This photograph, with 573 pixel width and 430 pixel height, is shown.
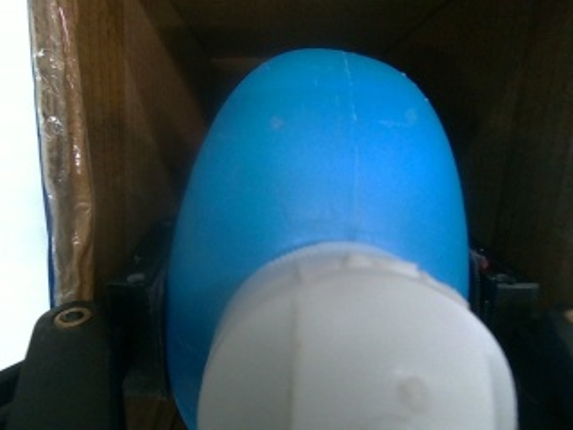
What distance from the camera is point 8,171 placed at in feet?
0.741

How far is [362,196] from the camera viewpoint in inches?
2.92

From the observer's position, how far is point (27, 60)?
0.218 m

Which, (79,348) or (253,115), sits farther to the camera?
(253,115)

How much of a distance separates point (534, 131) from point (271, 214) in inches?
2.59

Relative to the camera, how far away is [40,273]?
238 millimetres

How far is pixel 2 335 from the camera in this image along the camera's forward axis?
0.807 ft

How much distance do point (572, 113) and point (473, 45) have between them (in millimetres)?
49

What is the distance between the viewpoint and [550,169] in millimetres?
87

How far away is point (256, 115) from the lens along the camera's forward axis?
0.265 feet

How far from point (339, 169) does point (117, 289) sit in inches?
1.87

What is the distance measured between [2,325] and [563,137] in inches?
12.07

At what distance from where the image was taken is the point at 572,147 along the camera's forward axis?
8.1cm

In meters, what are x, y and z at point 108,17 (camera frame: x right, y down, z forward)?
(-0.037, -0.041, 0.078)

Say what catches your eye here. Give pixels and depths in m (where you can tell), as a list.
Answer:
- blue bottle [323, 162]: 0.075 m
- open cardboard box [72, 153]: 0.067 m
- white cap [359, 350]

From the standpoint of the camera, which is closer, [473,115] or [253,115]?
[253,115]

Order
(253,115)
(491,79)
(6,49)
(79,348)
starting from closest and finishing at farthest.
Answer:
(79,348) < (253,115) < (491,79) < (6,49)

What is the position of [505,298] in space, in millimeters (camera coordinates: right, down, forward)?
(41, 16, 75)
